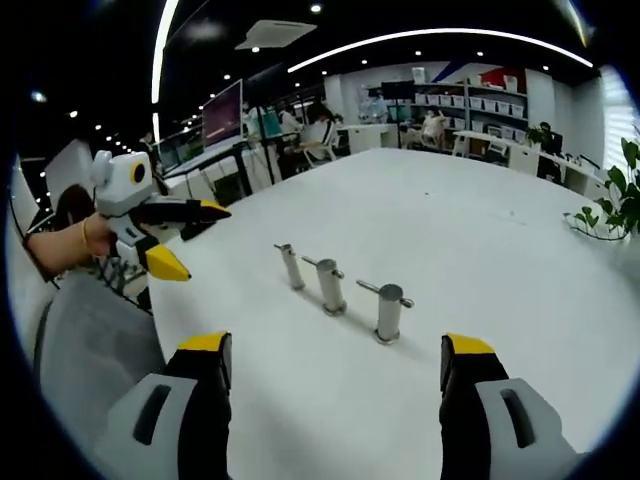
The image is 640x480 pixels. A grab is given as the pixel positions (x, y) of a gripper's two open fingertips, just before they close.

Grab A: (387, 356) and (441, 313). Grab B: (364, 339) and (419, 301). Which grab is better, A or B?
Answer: B

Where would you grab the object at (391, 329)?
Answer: [[362, 298], [428, 334]]

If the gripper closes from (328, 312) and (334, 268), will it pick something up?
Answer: Yes

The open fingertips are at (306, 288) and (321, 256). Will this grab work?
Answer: No

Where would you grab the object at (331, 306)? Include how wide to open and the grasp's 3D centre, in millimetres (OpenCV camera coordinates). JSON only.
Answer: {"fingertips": [[310, 288], [353, 282]], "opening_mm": 45, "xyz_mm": [1, 42, 214]}

